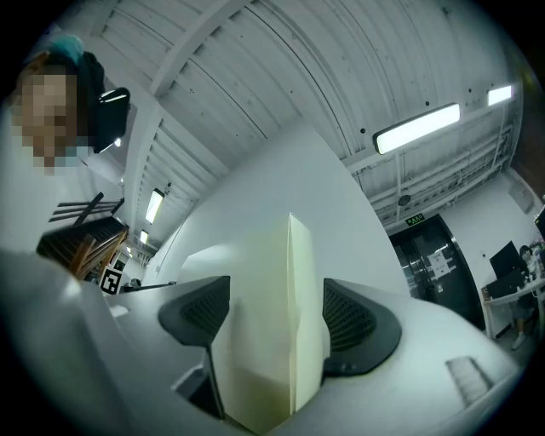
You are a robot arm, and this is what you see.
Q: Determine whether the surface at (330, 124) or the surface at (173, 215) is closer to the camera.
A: surface at (330, 124)
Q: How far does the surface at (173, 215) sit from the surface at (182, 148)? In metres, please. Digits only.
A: 1.67
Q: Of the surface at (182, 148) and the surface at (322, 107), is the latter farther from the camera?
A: no
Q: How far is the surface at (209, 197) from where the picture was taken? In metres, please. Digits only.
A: 1.27
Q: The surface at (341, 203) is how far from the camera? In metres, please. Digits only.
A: 0.23
